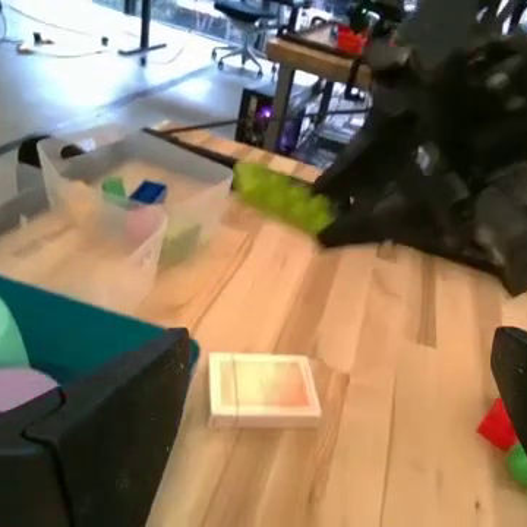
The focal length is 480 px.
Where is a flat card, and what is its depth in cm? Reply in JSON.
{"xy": [264, 391], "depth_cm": 39.8}
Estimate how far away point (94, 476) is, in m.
0.07
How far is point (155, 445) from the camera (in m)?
0.09
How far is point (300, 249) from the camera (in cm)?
63.2
